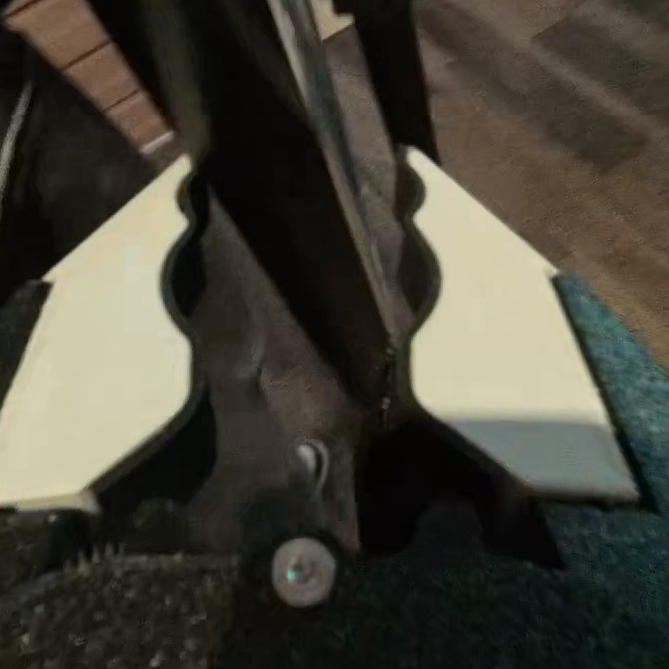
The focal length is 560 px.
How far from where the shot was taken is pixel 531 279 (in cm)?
9.3

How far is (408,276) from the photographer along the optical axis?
110 mm

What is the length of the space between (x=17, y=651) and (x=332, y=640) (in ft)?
0.086

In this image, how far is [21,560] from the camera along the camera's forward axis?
6.1 centimetres

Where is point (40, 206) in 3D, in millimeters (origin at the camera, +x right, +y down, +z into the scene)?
(-120, -55, 218)

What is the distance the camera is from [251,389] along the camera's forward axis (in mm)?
319

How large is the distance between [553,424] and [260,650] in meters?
0.042

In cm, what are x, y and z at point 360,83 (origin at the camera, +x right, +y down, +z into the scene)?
(8.7, -80.5, 163.8)

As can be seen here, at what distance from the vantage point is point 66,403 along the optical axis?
74mm

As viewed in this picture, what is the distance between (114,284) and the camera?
9.0 cm

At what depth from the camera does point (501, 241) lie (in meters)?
0.100

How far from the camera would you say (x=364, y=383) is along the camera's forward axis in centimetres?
34.9

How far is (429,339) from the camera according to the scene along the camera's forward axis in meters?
0.084

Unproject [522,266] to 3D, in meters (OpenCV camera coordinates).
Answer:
(0.032, -0.013, 0.095)
